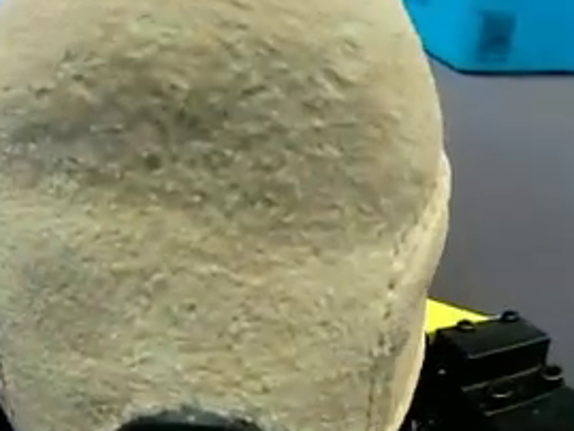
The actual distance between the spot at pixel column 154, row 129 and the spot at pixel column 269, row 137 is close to 13mm.
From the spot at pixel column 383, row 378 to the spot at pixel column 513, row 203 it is 194mm.
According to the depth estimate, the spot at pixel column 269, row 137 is 49mm from the camera.
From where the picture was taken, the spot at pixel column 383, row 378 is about 59mm away.
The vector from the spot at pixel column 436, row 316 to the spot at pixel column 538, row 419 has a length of 43mm.
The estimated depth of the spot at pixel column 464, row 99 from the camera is 338mm.
